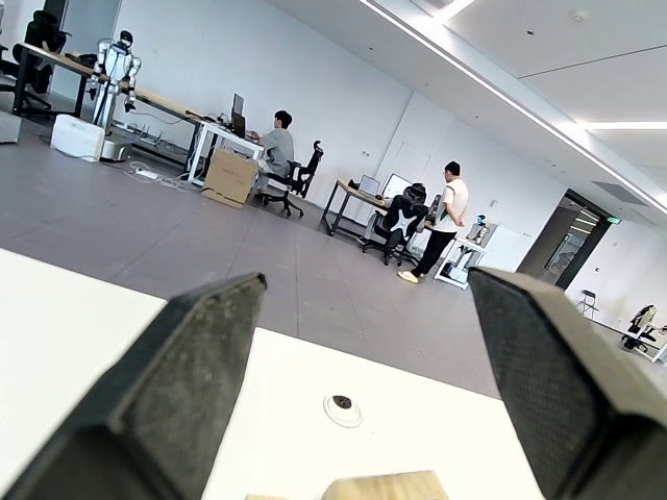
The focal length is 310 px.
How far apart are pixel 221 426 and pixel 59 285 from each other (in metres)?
0.487

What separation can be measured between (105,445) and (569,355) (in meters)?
0.077

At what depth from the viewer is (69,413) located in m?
0.048

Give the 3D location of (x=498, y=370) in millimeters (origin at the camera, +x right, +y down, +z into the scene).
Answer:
(36, 26, 79)

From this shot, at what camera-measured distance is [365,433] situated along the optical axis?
16.34 inches

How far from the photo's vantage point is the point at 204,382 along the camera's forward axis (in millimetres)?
68

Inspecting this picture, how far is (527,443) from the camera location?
68 millimetres

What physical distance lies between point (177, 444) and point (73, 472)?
17 mm

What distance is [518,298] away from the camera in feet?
0.231

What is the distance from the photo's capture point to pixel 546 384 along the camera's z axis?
62 mm

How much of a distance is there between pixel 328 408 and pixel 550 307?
16.15 inches

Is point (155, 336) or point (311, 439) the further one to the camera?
point (311, 439)

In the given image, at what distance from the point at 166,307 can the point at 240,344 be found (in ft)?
0.074

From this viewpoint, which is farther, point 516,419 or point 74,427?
point 516,419

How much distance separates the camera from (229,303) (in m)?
0.077

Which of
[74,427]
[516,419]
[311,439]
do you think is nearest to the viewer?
[74,427]

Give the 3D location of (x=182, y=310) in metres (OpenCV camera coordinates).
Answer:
(-0.035, 0.009, 0.065)

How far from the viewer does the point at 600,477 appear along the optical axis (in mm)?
50

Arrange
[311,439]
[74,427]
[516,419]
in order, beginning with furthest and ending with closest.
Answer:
[311,439]
[516,419]
[74,427]

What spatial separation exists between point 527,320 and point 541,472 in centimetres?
3.0

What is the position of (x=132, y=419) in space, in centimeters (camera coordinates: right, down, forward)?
(-3.5, 2.5, 5.1)

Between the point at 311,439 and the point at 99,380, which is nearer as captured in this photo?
the point at 99,380

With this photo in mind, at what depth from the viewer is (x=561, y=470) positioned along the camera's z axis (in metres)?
0.057
